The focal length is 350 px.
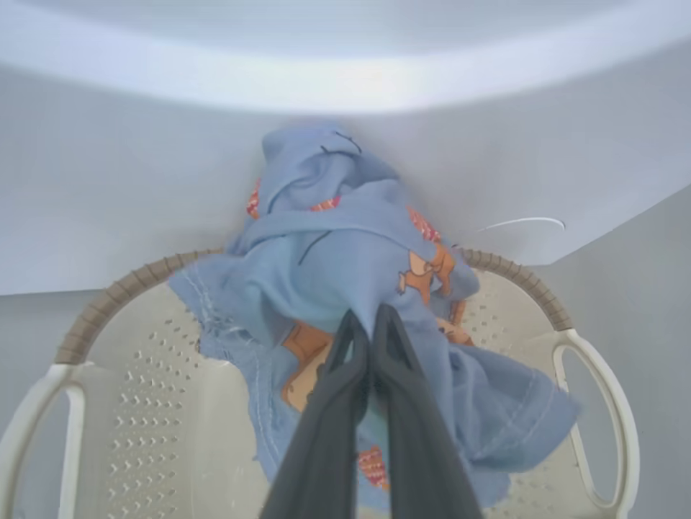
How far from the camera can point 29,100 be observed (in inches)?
5.51

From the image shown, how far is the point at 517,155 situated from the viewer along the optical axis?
0.202m

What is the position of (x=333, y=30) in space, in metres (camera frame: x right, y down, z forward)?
(-0.004, -0.090, 0.142)

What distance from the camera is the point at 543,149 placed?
0.651 feet

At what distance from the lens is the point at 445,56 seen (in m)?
0.150

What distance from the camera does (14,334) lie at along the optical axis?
0.318 metres

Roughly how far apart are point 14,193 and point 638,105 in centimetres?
32.7

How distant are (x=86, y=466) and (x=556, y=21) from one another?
295 millimetres

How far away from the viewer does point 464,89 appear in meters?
0.155

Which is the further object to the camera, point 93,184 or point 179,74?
point 93,184

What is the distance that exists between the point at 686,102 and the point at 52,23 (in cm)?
29.0

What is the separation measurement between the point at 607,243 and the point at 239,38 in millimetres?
474

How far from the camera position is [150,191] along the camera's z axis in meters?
0.200

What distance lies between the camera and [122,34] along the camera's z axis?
13.6cm

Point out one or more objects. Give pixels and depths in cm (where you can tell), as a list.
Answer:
- basket [137, 375]: 21.5 cm
- clothes [353, 253]

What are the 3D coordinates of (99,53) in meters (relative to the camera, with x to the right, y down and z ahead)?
(-0.089, -0.075, 0.137)

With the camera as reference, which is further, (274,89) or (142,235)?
(142,235)

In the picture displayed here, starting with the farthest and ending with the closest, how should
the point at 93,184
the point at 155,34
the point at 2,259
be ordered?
the point at 2,259 > the point at 93,184 > the point at 155,34
